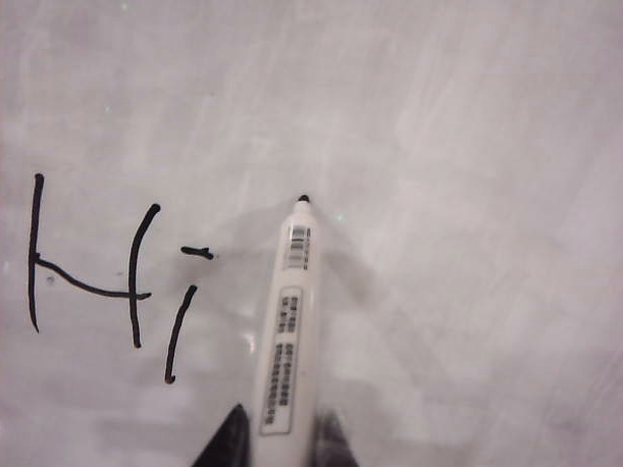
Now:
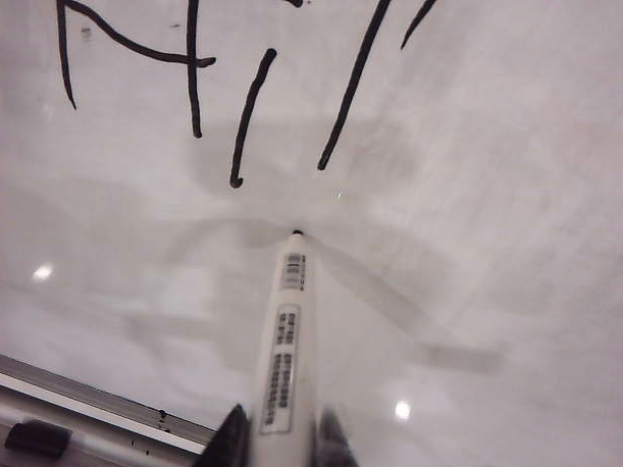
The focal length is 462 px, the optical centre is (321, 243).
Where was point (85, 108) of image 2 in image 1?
[46, 331]
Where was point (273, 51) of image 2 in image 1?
[194, 287]
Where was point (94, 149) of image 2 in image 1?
[51, 361]
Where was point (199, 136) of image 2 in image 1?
[139, 346]
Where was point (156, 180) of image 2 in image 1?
[103, 382]
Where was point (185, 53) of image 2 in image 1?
[127, 291]
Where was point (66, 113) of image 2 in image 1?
[31, 335]
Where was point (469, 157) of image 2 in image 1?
[350, 350]
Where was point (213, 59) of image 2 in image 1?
[149, 294]
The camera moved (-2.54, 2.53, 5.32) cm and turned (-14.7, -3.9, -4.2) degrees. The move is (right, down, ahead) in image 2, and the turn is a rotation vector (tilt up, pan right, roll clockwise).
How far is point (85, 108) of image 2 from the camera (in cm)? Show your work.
In image 1: (46, 331)
Lens distortion: small
Corrected for the turn = (46, 331) rotated by (14.7, 3.9, 4.2) degrees = (88, 192)
Parallax in y = 192 - 108 = 84 px
Pixels from centre = 192 - 243 = -51 px
Depth = (focal length * move down - pixels from centre * move ahead) / parallax = (462 * 2.53 - (-51) * 5.32) / 84 = (1168.86 - (-271.32)) / 84 = 1440.18 / 84 = 17.1 cm
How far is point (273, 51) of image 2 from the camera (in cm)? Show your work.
In image 1: (194, 287)
Lens distortion: small
Corrected for the turn = (194, 287) rotated by (14.7, 3.9, 4.2) degrees = (228, 160)
Parallax in y = 160 - 51 = 109 px
Pixels from centre = 160 - 243 = -83 px
Depth = (focal length * move down - pixels from centre * move ahead) / parallax = (462 * 2.53 - (-83) * 5.32) / 109 = (1168.86 - (-441.56)) / 109 = 1610.42 / 109 = 14.8 cm
